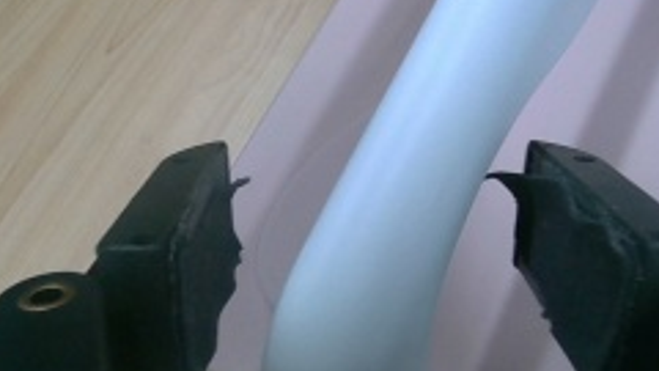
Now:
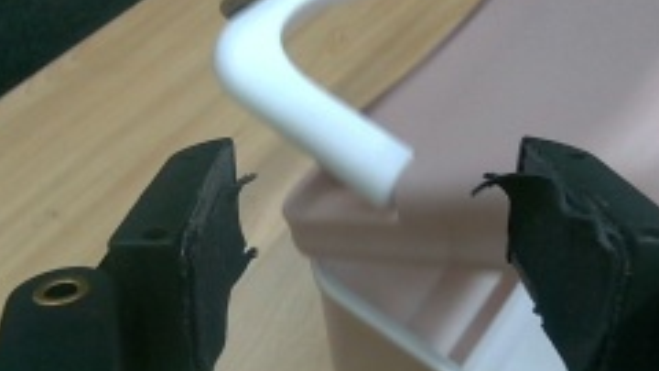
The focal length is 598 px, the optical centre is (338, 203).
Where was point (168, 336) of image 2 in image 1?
on the gripper
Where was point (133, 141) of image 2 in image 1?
out of view
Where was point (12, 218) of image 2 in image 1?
out of view
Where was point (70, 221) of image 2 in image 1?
out of view
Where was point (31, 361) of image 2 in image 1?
on the gripper
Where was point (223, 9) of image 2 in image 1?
out of view
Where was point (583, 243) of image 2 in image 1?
on the gripper
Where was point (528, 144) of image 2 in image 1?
on the gripper
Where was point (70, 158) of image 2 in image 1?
out of view
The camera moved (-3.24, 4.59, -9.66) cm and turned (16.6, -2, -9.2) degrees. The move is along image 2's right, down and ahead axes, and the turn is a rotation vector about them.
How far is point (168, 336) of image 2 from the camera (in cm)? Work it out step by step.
Same point in image 1: it moves with the camera, so can't triangulate
Depth by eye ~ 7.9 cm
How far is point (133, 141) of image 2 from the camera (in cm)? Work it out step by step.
Same point in image 1: out of view, so can't triangulate
Depth by eye ~ 44.9 cm
